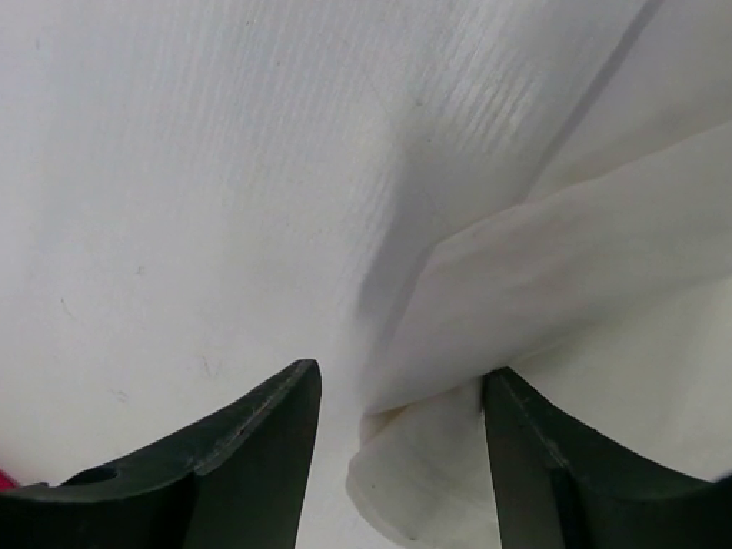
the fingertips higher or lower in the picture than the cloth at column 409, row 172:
lower
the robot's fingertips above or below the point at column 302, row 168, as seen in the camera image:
below
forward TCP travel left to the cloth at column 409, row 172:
2 inches
